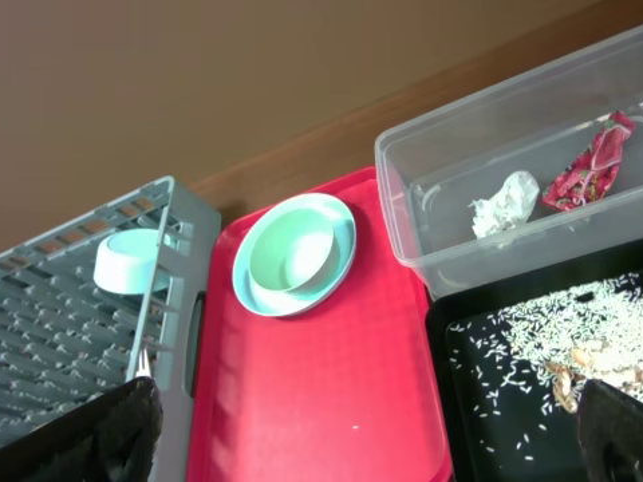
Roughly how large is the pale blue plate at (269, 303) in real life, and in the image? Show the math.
Physical size: about 18.2 cm
Edges: (245, 306), (345, 206)
Size in the image = sqrt((345 - 245)^2 + (306 - 206)^2) = 141 px
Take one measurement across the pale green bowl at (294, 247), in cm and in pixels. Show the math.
Physical size: about 10.8 cm
Edges: (292, 210), (292, 291)
Size in the image = 291 - 210 = 81 px
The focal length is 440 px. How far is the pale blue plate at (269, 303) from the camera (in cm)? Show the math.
Distance = focal length * physical size / size in the image = 440 * 18.2 / 141 = 56.8 cm
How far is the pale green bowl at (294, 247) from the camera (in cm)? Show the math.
Distance = focal length * physical size / size in the image = 440 * 10.8 / 81 = 58.7 cm
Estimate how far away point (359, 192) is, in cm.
60.5
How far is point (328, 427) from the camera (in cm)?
44.1
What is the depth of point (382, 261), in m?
0.525
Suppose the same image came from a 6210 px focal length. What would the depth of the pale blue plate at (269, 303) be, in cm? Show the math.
Distance = focal length * physical size / size in the image = 6210 * 18.2 / 141 = 801.6 cm
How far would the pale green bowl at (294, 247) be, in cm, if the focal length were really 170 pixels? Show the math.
Distance = focal length * physical size / size in the image = 170 * 10.8 / 81 = 22.7 cm
